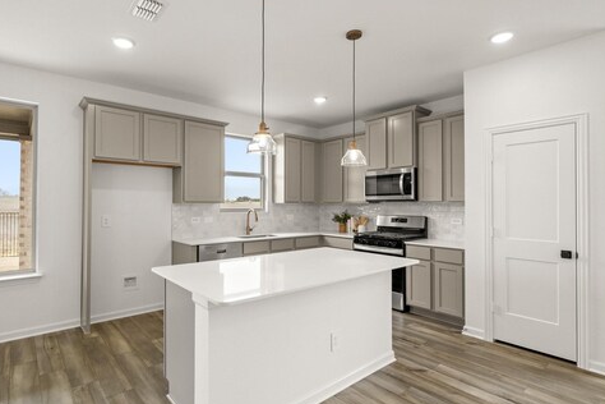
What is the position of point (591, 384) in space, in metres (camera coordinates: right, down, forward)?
(2.15, 1.37, 2.81)

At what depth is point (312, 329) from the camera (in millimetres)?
2396

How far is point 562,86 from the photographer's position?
3.18m

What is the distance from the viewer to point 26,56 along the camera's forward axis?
10.1 ft

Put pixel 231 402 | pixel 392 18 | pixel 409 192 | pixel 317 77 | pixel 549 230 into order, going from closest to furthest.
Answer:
pixel 231 402 < pixel 392 18 < pixel 549 230 < pixel 317 77 < pixel 409 192

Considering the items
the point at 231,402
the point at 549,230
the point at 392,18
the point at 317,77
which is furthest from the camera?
the point at 317,77

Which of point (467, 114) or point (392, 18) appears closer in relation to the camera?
point (392, 18)

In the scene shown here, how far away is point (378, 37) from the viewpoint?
299cm

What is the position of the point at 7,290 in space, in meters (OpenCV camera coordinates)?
(-2.93, 0.88, 3.21)

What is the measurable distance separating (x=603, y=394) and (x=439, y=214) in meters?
2.46

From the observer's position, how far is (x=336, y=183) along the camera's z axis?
5772 mm

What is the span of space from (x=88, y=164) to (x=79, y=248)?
0.94m

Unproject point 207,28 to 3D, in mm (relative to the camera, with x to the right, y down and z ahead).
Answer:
(-766, -1375, 2716)

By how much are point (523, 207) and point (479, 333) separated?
131 cm

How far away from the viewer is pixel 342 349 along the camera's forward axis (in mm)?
2627

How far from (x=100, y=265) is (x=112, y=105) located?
1.82 meters

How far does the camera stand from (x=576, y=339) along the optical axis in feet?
10.2

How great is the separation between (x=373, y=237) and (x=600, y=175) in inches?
91.2

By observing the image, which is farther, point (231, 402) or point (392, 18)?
point (392, 18)

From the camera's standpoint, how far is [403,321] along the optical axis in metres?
4.14

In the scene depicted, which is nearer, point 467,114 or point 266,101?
point 467,114

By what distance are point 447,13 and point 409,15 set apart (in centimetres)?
27

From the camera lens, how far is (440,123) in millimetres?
4414
